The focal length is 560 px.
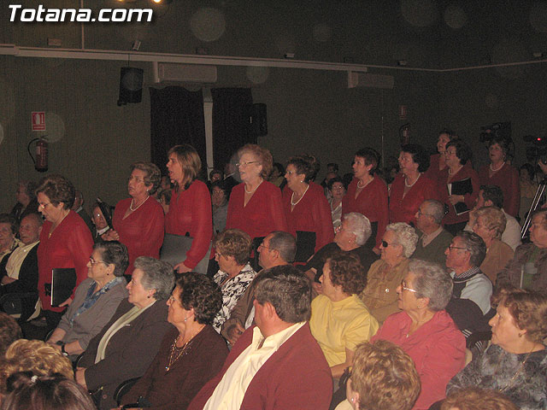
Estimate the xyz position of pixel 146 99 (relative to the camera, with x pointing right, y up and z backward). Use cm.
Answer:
(-204, 170, -902)

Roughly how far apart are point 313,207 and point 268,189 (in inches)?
21.4

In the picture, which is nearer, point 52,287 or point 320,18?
point 52,287

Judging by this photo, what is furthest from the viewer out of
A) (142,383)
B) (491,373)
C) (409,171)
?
(409,171)

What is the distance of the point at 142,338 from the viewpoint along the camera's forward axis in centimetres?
281

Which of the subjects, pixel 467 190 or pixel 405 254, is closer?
pixel 405 254

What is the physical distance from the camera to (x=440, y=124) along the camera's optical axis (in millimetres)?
12172

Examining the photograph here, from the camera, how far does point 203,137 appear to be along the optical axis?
31.3 ft

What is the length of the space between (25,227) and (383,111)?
822cm

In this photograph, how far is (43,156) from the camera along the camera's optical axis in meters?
8.08

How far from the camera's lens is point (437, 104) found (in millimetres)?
12141

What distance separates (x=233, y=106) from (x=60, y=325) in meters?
6.77

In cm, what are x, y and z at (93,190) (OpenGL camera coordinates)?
(-275, 22, -857)

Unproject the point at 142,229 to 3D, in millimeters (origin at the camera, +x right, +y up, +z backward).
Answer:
(-872, -162, -3732)

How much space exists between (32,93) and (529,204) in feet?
23.0

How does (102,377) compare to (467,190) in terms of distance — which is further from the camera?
(467,190)

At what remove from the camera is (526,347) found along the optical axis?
2.18 m

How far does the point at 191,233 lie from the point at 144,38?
595 cm

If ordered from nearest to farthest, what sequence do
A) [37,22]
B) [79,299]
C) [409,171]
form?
[79,299] → [409,171] → [37,22]

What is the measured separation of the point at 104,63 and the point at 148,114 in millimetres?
1012

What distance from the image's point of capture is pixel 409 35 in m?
11.5

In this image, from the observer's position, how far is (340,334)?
110 inches

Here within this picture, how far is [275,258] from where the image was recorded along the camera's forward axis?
3385mm
